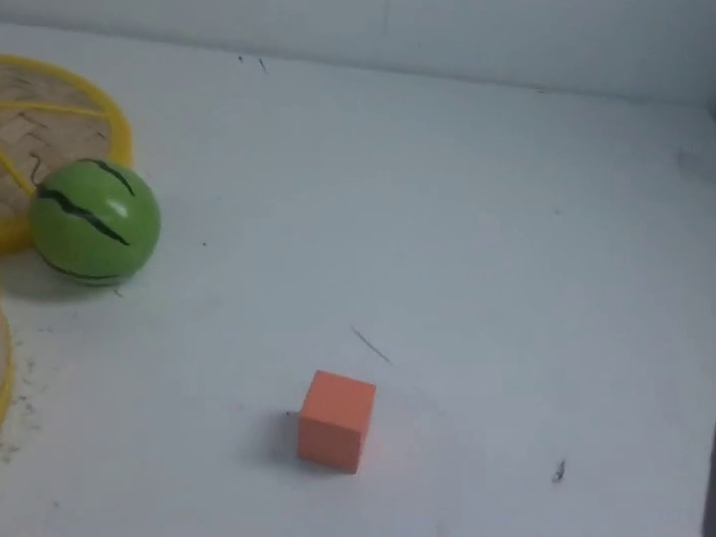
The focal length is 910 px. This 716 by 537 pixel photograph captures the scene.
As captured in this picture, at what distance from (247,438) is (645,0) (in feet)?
1.788

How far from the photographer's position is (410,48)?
2.756 feet

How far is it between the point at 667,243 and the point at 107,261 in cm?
41.7

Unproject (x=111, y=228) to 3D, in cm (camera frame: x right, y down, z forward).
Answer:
(-14.4, -2.4, 54.6)

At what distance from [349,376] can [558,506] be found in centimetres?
14.5

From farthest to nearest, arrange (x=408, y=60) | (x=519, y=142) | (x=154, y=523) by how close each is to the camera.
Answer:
(x=408, y=60) > (x=519, y=142) > (x=154, y=523)

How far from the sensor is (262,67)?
829 mm

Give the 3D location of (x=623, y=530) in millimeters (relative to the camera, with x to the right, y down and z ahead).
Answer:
(144, 143, 492)

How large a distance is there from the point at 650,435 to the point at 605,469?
0.044 metres

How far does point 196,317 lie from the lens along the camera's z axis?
1.901 feet

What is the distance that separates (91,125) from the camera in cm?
67.9

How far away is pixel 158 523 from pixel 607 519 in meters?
0.239

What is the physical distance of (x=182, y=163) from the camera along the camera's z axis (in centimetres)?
70.1

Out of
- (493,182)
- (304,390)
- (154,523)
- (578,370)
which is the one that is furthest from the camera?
(493,182)

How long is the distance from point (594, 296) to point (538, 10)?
30.5 centimetres

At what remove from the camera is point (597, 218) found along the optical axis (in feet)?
2.349

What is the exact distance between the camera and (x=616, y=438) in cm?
54.2

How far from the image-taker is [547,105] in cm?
84.8

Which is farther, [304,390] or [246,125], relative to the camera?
[246,125]

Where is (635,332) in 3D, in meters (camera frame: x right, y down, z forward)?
(0.190, 0.044, 0.616)

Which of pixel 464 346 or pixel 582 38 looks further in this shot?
pixel 582 38

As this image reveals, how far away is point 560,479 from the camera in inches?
20.22

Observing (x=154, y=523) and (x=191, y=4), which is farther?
(x=191, y=4)
